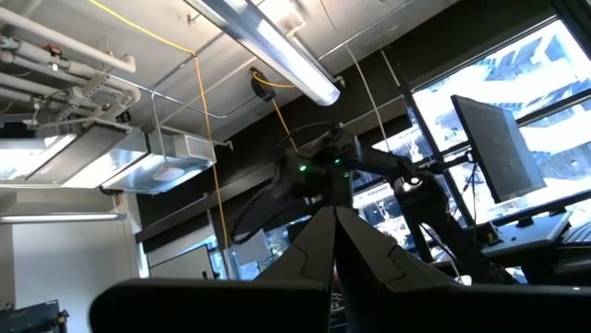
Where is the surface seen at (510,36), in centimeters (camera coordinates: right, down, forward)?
(184.5, -115.9, 257.1)

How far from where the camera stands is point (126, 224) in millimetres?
3813

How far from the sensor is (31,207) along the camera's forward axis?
3076 millimetres

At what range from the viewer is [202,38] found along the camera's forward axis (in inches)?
88.12

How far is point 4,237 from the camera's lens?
296.2 cm

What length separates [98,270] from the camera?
3.414m

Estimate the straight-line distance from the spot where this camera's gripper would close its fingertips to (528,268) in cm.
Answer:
106.8

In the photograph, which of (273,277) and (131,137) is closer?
(273,277)

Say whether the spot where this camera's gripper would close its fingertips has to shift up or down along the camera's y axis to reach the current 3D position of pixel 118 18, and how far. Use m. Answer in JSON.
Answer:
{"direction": "up", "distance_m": 0.989}

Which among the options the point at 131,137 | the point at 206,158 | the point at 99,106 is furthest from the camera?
the point at 206,158

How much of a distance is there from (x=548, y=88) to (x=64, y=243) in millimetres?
5075

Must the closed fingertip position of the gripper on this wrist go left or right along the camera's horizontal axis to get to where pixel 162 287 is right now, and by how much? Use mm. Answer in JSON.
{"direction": "left", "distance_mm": 26}

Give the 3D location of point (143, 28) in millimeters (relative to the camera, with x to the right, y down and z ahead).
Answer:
(-1051, -963, 2015)

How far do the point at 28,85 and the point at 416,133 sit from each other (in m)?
3.087

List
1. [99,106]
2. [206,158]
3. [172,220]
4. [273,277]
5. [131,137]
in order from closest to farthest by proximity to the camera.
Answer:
[273,277], [99,106], [131,137], [206,158], [172,220]

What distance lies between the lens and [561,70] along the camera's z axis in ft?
8.414

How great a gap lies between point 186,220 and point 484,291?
13.115 feet

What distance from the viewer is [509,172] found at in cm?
103.6

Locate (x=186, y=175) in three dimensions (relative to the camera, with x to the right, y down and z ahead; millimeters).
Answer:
(-1250, 59, 3359)

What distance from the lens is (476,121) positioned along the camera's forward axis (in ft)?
3.298

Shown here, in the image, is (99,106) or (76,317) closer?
(99,106)

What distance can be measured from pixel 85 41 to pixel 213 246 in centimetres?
245.3

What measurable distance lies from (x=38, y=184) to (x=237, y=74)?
207.2cm

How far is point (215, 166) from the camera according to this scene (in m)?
3.581

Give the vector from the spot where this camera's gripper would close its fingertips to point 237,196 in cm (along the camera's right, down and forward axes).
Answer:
(-72.0, 29.3, 341.4)

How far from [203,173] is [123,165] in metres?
0.953

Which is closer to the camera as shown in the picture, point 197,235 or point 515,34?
point 515,34
